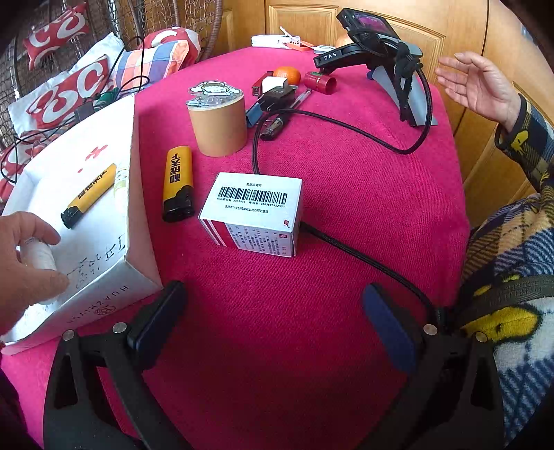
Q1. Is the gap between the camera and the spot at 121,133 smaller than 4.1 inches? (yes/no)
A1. no

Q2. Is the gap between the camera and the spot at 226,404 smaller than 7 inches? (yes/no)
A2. yes

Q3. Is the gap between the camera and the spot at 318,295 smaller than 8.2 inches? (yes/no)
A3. yes

